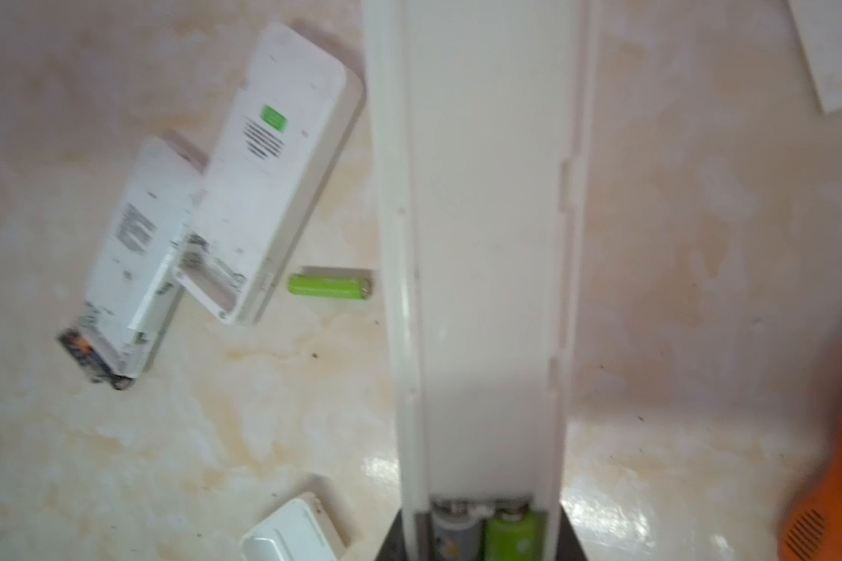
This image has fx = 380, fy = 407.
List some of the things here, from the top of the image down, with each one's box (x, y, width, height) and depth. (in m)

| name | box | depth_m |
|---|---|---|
| white rectangular plastic piece | [177, 24, 186, 300] | 0.179 |
| white rectangular plastic piece | [59, 137, 144, 253] | 0.216 |
| green battery | [288, 274, 84, 26] | 0.186 |

